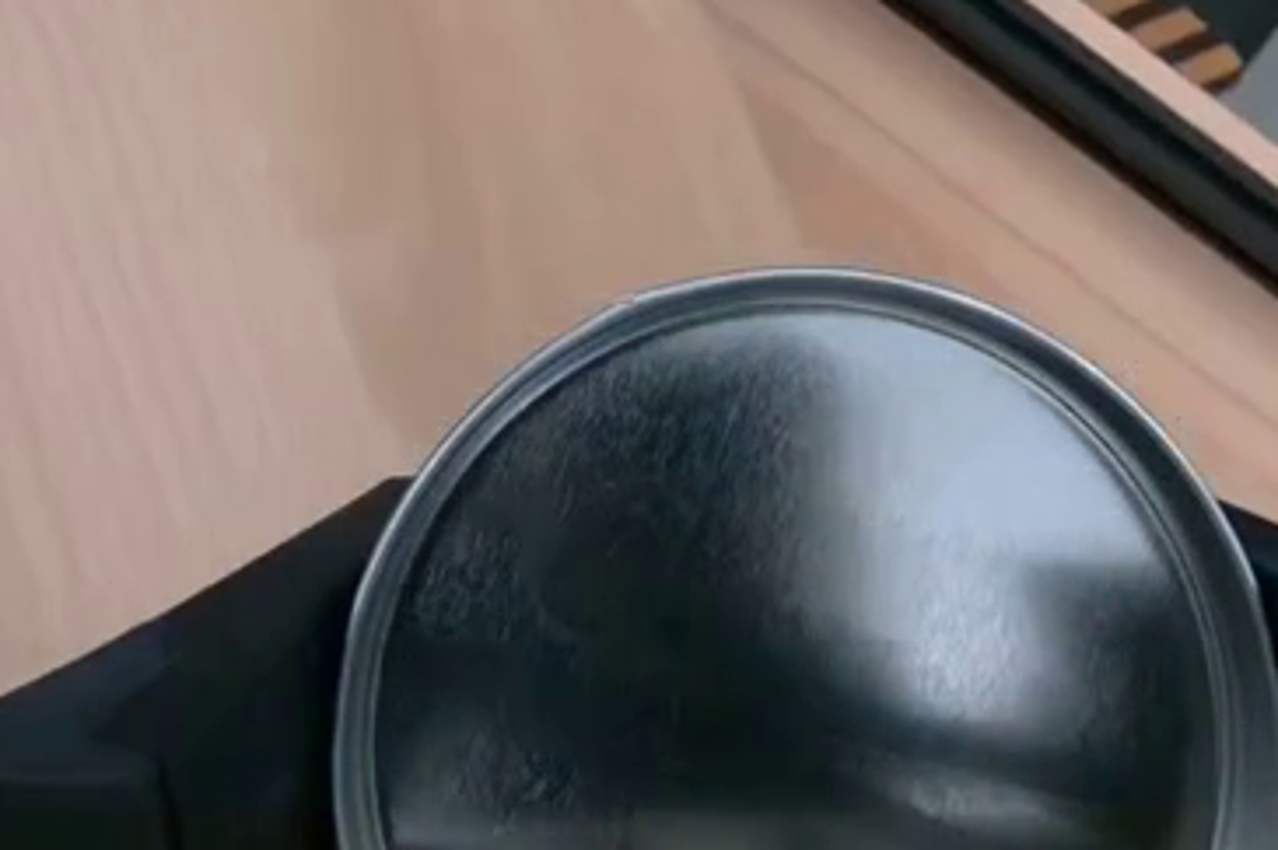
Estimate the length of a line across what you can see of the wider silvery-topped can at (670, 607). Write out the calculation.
Physical span ≈ 6.6 cm
Endpoints: (354, 609), (1254, 605)
Span in the image = √((1254 - 354)² + (609 - 605)²) = 900 px
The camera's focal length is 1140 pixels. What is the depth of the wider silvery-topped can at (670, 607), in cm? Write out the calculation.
Depth = focal length × physical span / span in the image = 1140 × 6.6 / 900 = 8.4 cm
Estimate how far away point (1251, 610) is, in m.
0.083
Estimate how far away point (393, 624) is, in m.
0.080
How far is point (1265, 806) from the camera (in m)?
0.081
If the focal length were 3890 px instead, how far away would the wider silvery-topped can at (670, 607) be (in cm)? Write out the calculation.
Depth = focal length × physical span / span in the image = 3890 × 6.6 / 900 = 28.5 cm
